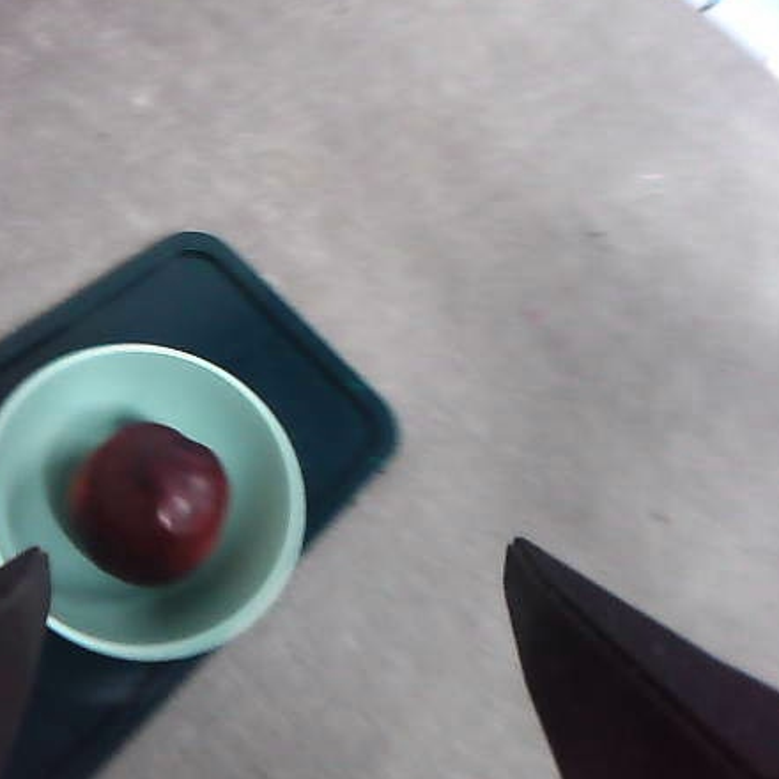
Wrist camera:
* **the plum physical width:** 62 mm.
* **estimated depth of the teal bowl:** 340 mm.
